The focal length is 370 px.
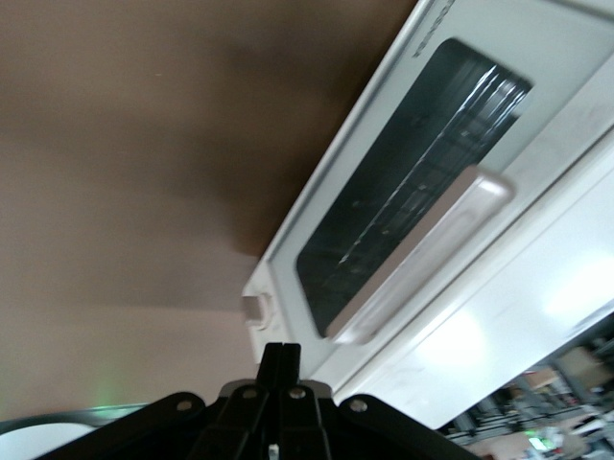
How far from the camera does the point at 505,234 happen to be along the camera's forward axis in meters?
0.18

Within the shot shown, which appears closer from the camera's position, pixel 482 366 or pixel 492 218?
pixel 492 218

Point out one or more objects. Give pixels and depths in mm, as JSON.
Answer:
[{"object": "oven door", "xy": [317, 241], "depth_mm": 335}]

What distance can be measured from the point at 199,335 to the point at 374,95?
0.39 m

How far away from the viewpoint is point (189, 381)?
590 millimetres

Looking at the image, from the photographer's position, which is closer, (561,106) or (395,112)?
(561,106)

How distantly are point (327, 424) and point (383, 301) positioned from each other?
11.8cm

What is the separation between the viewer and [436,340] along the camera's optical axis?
0.746ft

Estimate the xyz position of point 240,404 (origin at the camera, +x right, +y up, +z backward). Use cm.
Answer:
(-2.0, -4.8, -10.1)

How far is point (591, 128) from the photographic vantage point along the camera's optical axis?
156mm

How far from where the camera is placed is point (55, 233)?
329mm

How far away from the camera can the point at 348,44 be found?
29.5 centimetres

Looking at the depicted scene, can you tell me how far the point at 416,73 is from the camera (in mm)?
259

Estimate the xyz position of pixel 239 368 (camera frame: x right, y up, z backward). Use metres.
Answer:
(-0.119, -0.229, -0.610)

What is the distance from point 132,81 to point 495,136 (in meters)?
0.24

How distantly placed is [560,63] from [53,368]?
58.3 centimetres

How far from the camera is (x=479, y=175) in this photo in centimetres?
16.7

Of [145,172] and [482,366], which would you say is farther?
[145,172]
